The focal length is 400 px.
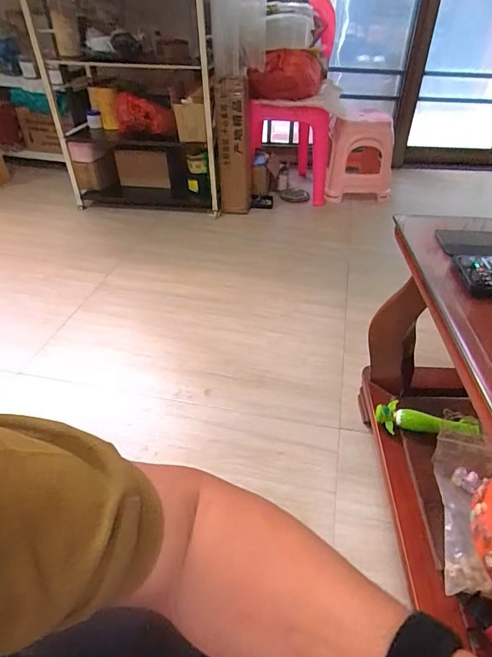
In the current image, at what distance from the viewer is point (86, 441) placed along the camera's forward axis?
228 mm

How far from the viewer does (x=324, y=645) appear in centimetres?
19.1

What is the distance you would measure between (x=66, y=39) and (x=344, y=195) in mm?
1329

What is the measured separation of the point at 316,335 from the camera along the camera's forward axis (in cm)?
116.7

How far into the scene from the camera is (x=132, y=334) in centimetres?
116.9

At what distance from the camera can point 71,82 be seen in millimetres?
1692

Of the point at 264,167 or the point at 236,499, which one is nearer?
the point at 236,499

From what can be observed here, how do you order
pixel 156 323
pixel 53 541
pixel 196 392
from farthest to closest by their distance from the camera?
1. pixel 156 323
2. pixel 196 392
3. pixel 53 541

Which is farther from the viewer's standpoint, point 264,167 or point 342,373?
point 264,167

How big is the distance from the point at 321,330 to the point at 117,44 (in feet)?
4.095

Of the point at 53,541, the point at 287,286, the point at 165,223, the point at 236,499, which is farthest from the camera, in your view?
the point at 165,223

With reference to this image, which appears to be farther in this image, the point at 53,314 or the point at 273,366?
the point at 53,314

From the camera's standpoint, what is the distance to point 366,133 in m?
1.809

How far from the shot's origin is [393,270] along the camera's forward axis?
1371 mm

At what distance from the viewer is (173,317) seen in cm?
123.0

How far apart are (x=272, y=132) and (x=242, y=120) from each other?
967mm

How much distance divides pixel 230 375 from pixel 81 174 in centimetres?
132.9

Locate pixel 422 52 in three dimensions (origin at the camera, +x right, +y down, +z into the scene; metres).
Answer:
(1.033, -1.621, 2.138)

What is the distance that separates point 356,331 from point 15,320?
101.1 centimetres

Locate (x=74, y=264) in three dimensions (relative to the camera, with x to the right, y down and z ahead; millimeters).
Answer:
(-603, -231, 1458)

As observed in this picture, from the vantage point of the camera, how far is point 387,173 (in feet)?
6.242

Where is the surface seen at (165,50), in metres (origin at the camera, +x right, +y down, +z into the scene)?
(-0.323, -1.114, 1.545)

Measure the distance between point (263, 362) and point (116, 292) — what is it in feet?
1.854
